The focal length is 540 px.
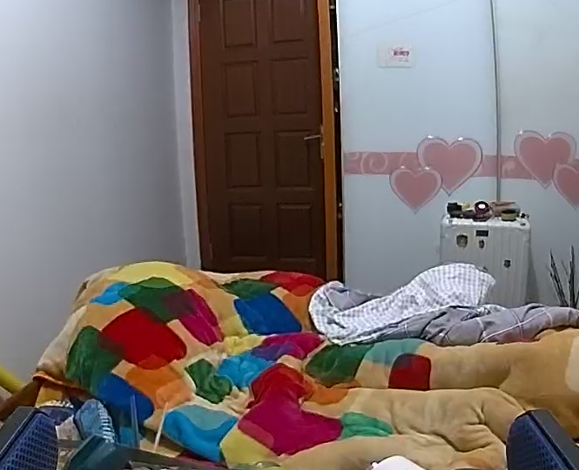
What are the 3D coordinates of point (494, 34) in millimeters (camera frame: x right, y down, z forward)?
(906, -893, 2144)

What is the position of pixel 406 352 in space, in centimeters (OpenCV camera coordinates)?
(23.1, 22.9, 102.8)

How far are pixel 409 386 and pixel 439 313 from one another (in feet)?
0.588

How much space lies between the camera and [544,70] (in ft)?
6.938

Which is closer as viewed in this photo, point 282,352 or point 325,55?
point 282,352

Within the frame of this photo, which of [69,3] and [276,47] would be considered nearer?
[69,3]

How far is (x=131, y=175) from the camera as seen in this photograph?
269.8 cm

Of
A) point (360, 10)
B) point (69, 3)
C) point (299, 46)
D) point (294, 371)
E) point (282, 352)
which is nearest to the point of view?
point (294, 371)

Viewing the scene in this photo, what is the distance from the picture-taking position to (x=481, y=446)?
0.759 meters

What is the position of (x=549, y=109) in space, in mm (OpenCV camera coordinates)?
(1146, -566, 2138)

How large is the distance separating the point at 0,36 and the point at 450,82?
1.849 meters

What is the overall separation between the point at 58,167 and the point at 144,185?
77.6 centimetres

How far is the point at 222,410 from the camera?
952 millimetres

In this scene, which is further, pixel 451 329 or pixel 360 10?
pixel 360 10

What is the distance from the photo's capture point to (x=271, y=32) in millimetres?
2986

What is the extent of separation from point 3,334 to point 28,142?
2.420ft

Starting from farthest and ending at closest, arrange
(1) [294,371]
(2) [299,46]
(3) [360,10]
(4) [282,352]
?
1. (2) [299,46]
2. (3) [360,10]
3. (4) [282,352]
4. (1) [294,371]

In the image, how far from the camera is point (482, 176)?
89.62 inches

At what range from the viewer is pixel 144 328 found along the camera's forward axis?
42.43 inches

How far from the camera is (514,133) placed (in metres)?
2.204

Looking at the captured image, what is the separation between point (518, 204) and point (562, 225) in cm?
23.3

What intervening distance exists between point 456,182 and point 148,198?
161.3cm

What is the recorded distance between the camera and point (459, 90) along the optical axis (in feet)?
7.344
